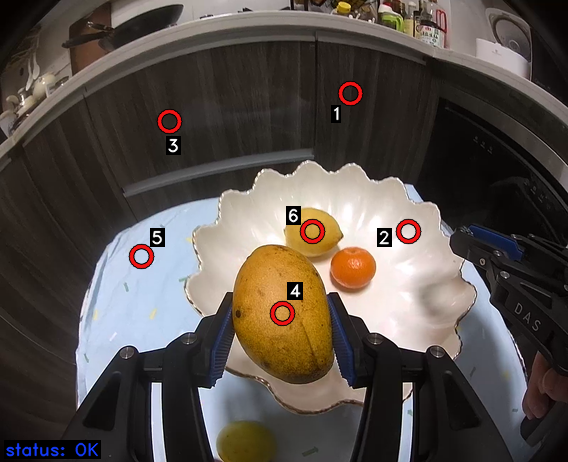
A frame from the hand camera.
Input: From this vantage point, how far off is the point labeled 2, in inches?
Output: 9.6
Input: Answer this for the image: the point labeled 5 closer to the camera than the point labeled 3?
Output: yes
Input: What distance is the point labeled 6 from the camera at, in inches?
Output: 8.7
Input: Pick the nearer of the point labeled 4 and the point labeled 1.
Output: point labeled 4
